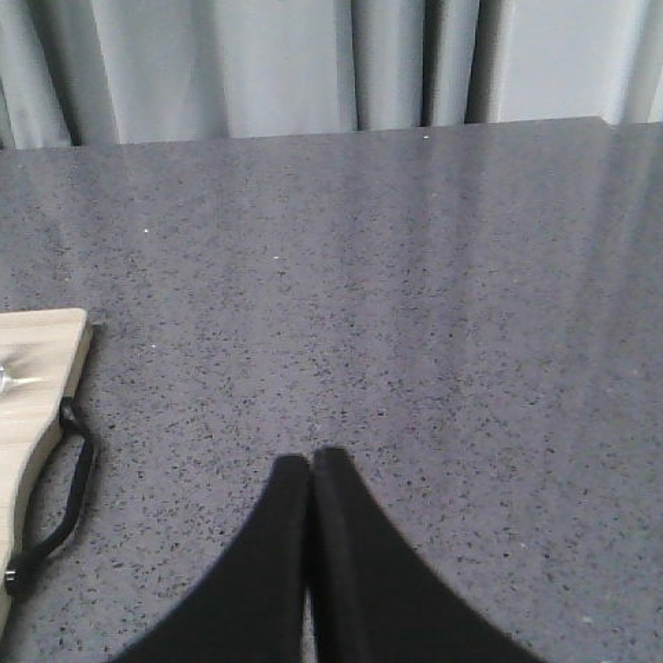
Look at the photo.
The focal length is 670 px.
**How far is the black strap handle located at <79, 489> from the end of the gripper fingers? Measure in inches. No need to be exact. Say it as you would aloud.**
Ten inches.

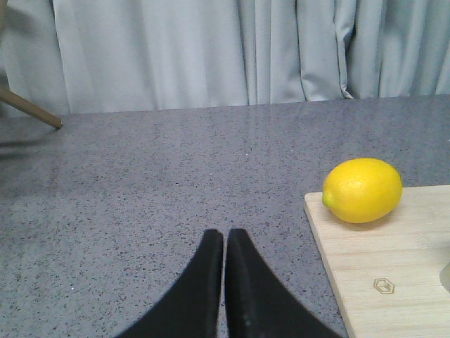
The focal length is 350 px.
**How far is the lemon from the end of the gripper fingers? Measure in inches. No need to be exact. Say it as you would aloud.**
Ten inches.

